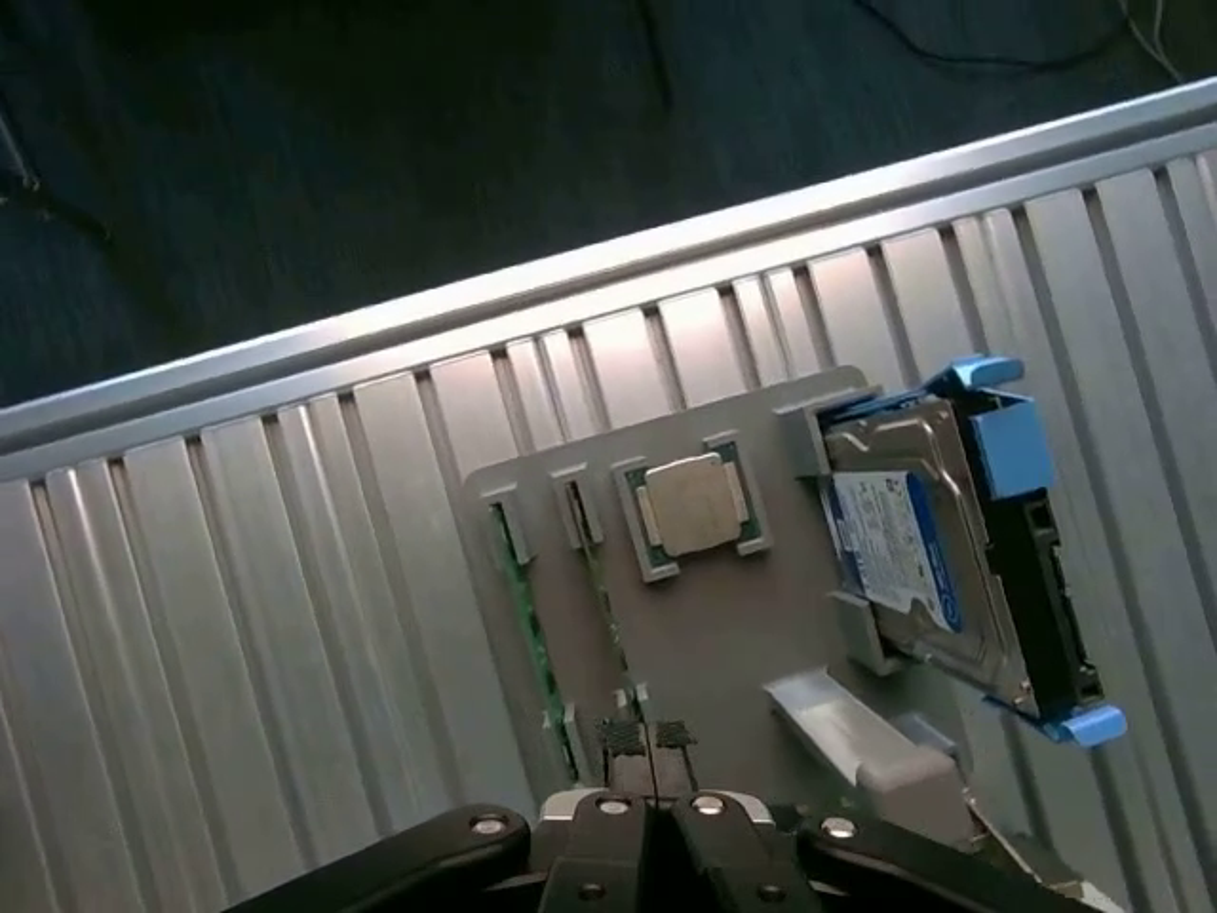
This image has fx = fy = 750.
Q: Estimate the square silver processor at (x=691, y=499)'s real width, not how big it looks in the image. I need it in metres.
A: about 0.050 meters
